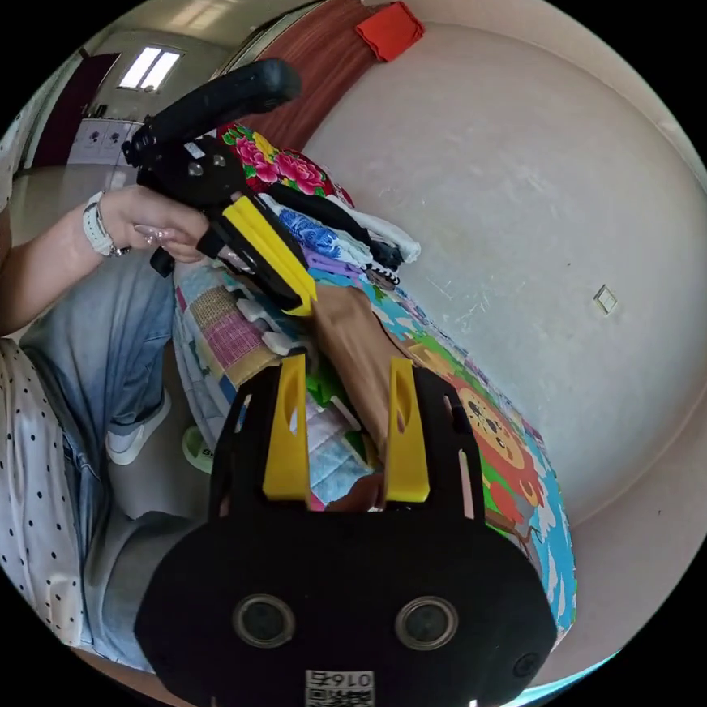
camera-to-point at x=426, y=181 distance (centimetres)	130
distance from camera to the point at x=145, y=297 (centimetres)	41
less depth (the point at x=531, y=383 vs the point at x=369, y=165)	point at x=531, y=383
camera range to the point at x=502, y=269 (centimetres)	119
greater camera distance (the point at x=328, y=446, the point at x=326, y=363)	point at x=326, y=363
